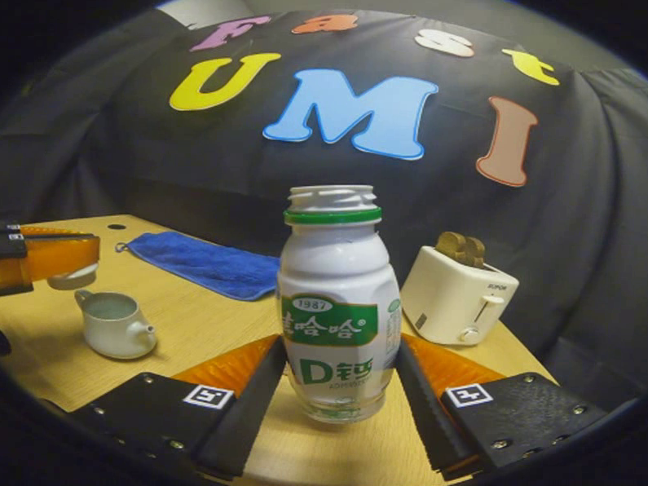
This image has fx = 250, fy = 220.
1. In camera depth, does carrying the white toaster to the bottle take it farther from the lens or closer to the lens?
closer
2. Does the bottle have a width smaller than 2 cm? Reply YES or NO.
NO
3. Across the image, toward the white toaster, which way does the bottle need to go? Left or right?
right
